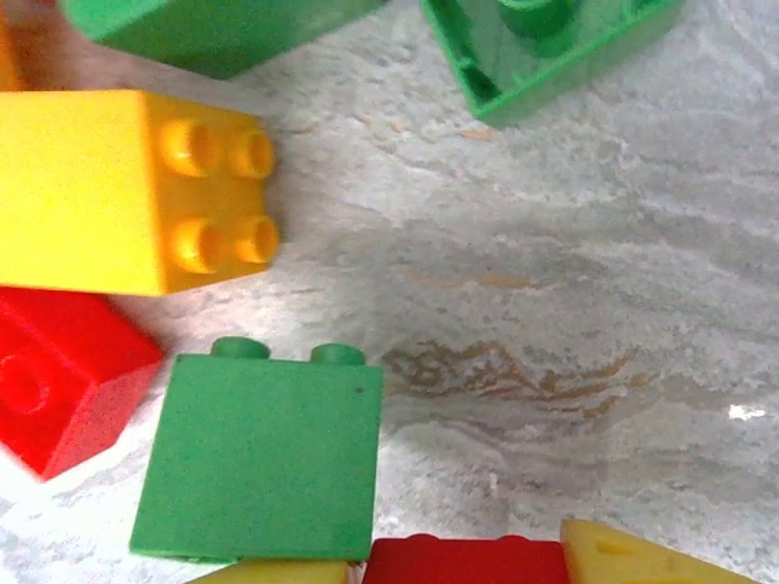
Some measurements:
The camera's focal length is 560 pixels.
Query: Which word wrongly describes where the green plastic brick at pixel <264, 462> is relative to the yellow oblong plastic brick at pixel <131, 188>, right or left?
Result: left
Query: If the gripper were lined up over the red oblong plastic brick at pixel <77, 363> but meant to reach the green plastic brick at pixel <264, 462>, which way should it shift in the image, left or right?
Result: right
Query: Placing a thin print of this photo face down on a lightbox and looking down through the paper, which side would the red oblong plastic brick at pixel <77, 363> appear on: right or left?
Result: right
